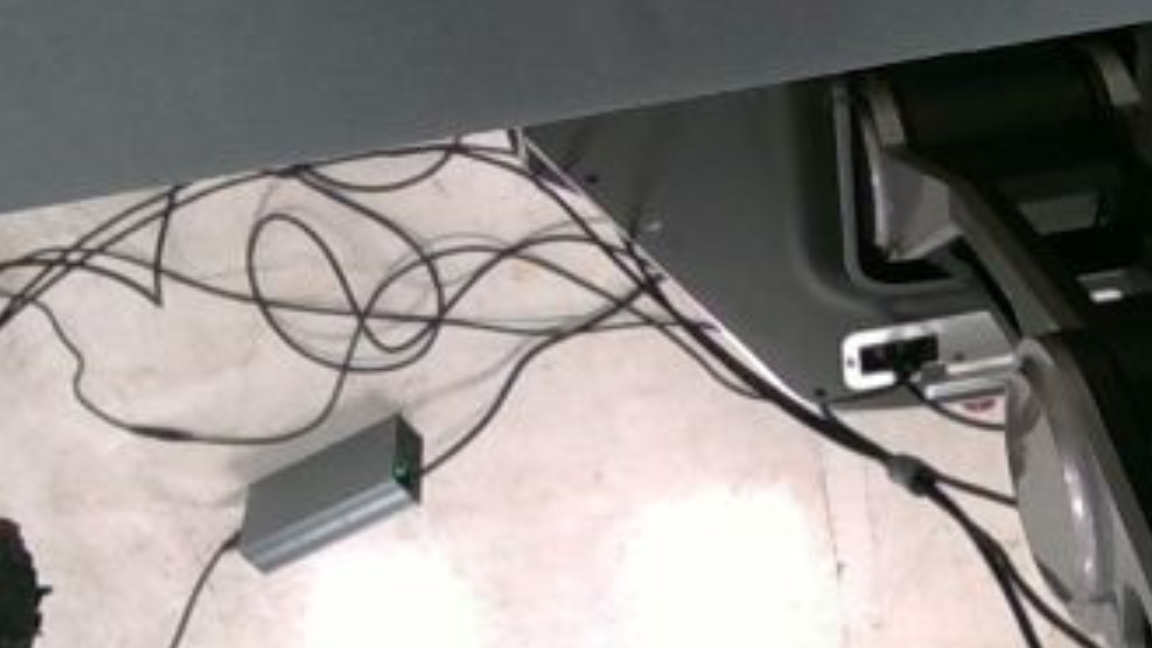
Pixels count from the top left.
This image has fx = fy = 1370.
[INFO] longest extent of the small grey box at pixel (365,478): 0.2 m.
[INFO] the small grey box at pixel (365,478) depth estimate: 1.3 m.
